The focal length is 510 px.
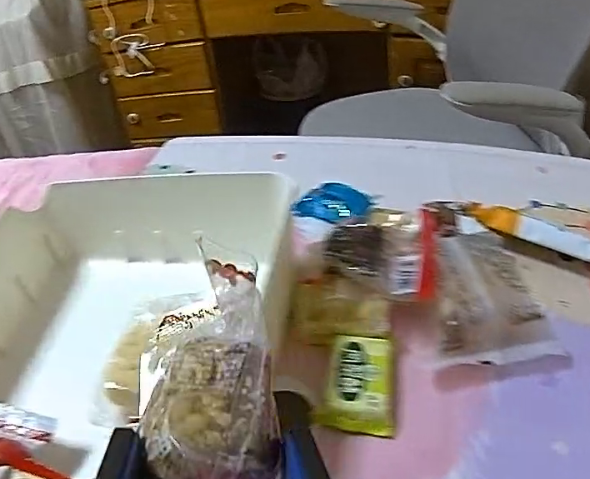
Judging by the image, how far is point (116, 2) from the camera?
4.115 ft

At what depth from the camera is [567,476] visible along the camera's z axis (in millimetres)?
254

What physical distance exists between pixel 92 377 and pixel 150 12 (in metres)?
1.206

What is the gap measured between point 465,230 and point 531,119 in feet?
1.158

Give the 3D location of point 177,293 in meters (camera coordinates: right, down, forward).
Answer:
(-0.093, 0.043, 0.399)

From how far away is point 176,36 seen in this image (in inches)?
51.63

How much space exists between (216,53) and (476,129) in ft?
2.565

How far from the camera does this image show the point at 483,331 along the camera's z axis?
30.8 centimetres

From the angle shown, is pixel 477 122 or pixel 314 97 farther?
pixel 314 97

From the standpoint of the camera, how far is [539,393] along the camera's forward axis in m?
0.303

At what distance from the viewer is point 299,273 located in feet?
1.161

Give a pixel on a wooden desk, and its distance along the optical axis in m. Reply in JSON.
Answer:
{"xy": [252, 12], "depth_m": 1.249}

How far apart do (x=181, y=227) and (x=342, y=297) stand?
0.149 meters

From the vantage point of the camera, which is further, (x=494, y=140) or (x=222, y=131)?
(x=222, y=131)

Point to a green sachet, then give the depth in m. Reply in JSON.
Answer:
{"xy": [355, 386], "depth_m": 0.302}

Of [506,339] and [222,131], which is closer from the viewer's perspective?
[506,339]

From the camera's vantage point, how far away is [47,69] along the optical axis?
1.314 meters

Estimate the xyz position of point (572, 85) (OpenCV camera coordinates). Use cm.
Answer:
(45.3, -25.8, 71.2)

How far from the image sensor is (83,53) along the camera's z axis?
1.415m
